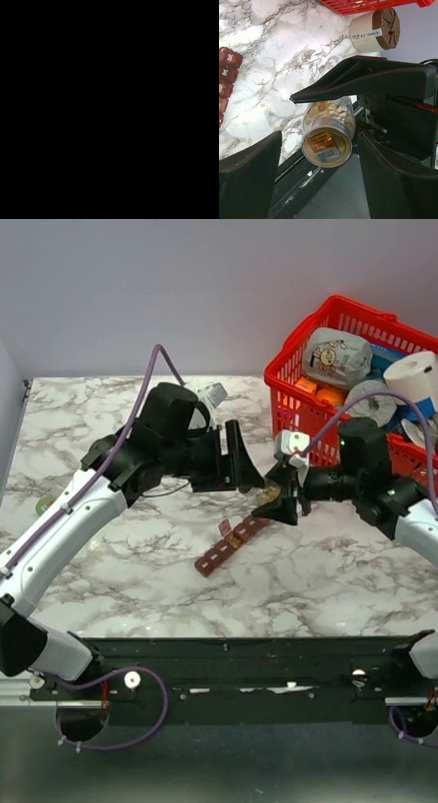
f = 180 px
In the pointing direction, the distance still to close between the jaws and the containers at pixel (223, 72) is 173 mm.
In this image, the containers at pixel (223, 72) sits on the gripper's left.
